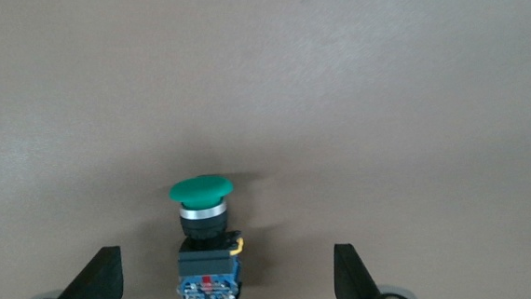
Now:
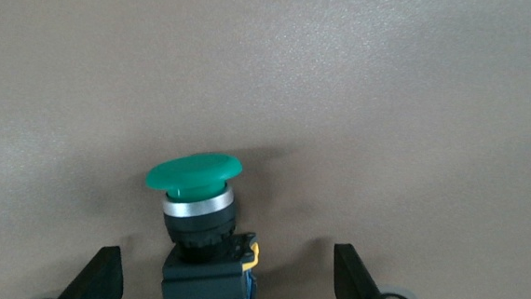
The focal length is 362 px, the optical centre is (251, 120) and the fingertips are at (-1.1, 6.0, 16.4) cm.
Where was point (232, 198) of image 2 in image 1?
[225, 207]
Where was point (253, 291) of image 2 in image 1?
[238, 269]
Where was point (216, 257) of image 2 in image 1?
[213, 245]
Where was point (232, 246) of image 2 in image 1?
[224, 239]
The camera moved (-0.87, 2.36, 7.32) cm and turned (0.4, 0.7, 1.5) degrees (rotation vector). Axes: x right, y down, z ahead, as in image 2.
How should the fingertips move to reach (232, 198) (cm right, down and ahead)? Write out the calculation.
Same point in image 1: (225, 207)
Lens distortion: small, but there's too little parallax to triangulate reliably
Estimated depth ≈ 14.7 cm
Right of the camera = (x - centre x) × depth / focal length = (232 - 251) × 14.7 / 362 = -0.8 cm
Down from the camera = (y - centre y) × depth / focal length = (198 - 120) × 14.7 / 362 = 3.2 cm
Offset = (right, down, depth) - fingertips = (-0.8, 3.2, 14.7) - (-1.1, 6.0, 16.4) = (0.3, -2.8, -1.7) cm
Between the fingers? no
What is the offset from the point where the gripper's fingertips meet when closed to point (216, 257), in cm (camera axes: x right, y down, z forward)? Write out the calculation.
Same point in image 1: (213, 245)
Lens distortion: small
With the camera's turn undone = (213, 245) rotated by (-0.4, -0.7, -1.5) degrees = (212, 249)
Disparity in y = 249 - 257 = -8 px, too small to triangulate
Estimated depth ≈ 14.2 cm
Right of the camera = (x - centre x) × depth / focal length = (216 - 251) × 14.2 / 362 = -1.4 cm
Down from the camera = (y - centre y) × depth / focal length = (257 - 120) × 14.2 / 362 = 5.4 cm
Offset = (right, down, depth) - fingertips = (-1.4, 5.4, 14.2) - (-1.1, 6.0, 16.4) = (-0.3, -0.6, -2.2) cm
Between the fingers? yes
